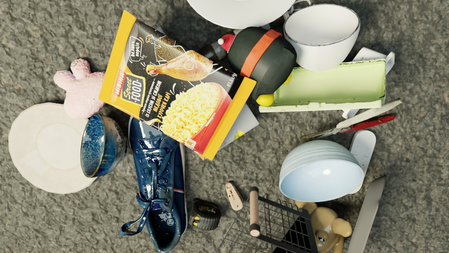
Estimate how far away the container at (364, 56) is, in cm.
57.3
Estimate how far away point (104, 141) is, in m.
0.553
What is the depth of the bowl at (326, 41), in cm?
52.8
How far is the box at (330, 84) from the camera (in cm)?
53.5
